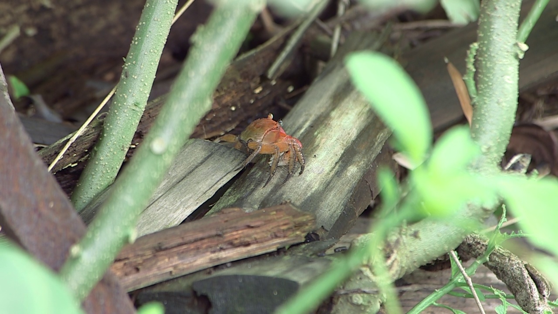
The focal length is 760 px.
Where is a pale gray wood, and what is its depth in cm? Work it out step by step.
Location: (324, 148)
Edge pixels: (251, 210), (375, 36)
Span in the image = sqrt((375 - 251)^2 + (210 - 36)^2) = 214 px
Physical span: about 16.6 cm
Distance from the camera = focal length * physical span / span in the image = 760 * 16.6 / 214 = 59.0 cm
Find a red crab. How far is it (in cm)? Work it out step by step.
Location: (269, 145)
Edge pixels: (224, 134), (303, 159)
Span in the image = sqrt((303 - 224)^2 + (159 - 134)^2) = 83 px
Physical span: about 6.5 cm
Distance from the camera = focal length * physical span / span in the image = 760 * 6.5 / 83 = 59.5 cm
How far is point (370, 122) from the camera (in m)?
0.625
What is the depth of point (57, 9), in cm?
88.2
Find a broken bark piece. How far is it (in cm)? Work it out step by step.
Location: (209, 244)
Edge pixels: (112, 269), (313, 216)
Span in the image = sqrt((313 - 112)^2 + (269 - 216)^2) = 208 px
Physical span: about 13.1 cm
Distance from the camera = focal length * physical span / span in the image = 760 * 13.1 / 208 = 47.9 cm
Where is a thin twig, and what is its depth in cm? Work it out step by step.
Location: (82, 129)
Edge pixels: (49, 170), (115, 85)
Span in the image = sqrt((115 - 49)^2 + (170 - 85)^2) = 108 px
Physical span: about 7.9 cm
Distance from the camera = focal length * physical span / span in the image = 760 * 7.9 / 108 = 55.6 cm
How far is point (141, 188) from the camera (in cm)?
37.2
